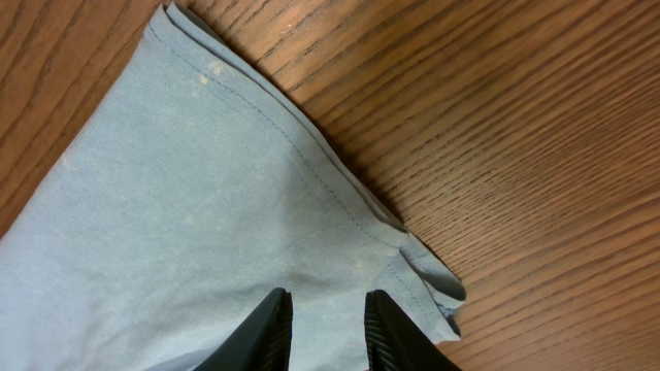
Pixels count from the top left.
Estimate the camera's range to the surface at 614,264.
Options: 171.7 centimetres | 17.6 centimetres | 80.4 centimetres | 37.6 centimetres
17.6 centimetres
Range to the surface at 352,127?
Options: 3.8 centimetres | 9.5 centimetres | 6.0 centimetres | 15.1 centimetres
15.1 centimetres
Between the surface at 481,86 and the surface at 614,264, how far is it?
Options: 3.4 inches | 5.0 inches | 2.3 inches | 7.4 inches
5.0 inches
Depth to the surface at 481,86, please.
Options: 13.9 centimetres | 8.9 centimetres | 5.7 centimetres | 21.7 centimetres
13.9 centimetres
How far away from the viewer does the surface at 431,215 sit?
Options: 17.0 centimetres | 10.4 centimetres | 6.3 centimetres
17.0 centimetres
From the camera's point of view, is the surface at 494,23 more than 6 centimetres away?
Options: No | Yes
Yes
